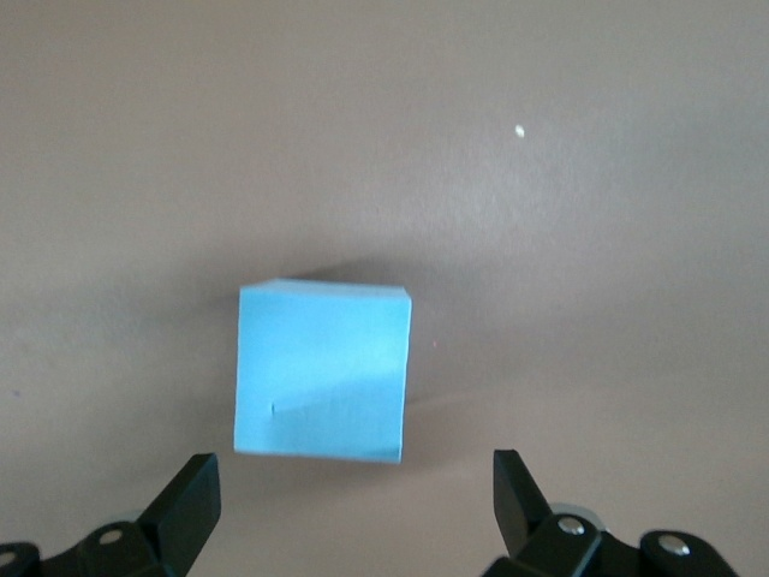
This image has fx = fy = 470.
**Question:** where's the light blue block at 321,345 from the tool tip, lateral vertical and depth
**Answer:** It needs 1.3 cm to the left, 3.8 cm up and 1.2 cm forward.

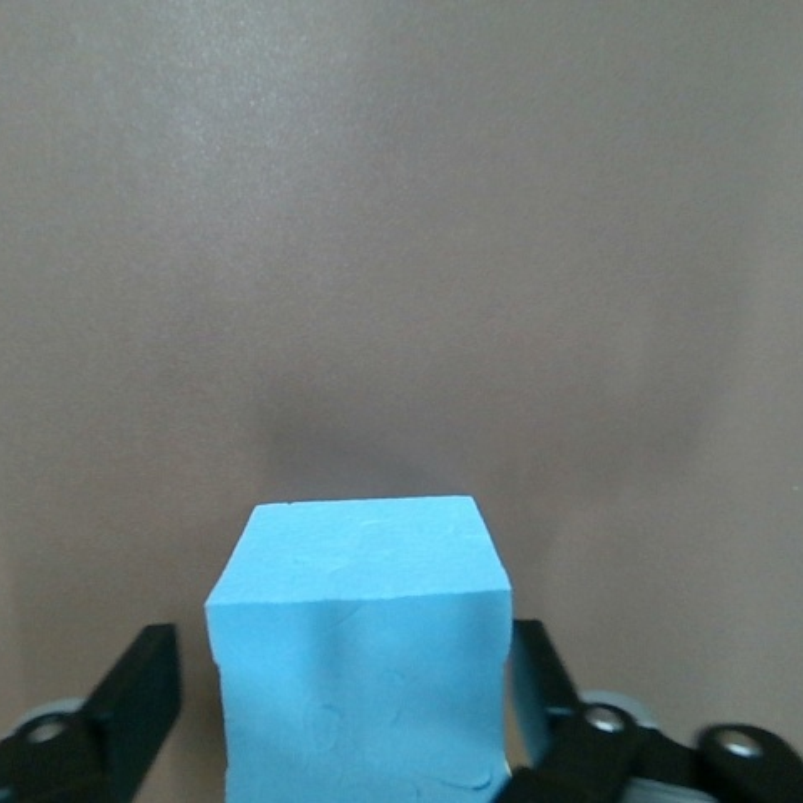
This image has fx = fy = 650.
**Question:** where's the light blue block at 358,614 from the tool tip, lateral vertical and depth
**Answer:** It needs 0.5 cm to the right, 2.6 cm up and 4.2 cm back.

